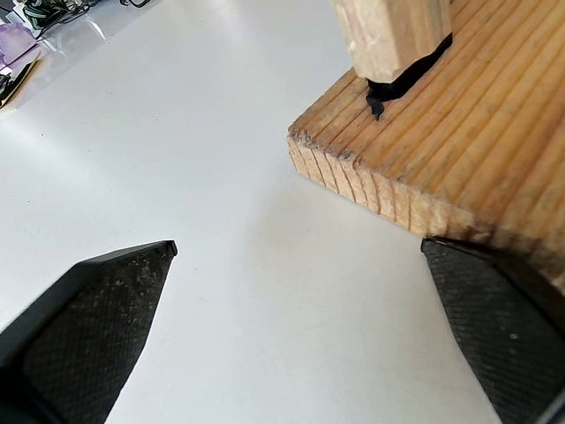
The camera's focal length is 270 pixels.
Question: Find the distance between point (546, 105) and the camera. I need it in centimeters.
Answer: 9 cm, roughly.

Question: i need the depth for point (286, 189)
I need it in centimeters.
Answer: That's 14 cm.

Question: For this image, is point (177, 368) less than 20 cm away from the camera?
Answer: yep

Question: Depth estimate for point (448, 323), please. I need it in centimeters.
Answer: Roughly 9 cm.

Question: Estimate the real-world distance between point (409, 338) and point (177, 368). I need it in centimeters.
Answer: I'd say 9 cm.

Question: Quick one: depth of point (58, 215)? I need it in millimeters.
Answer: It's 187 mm away.

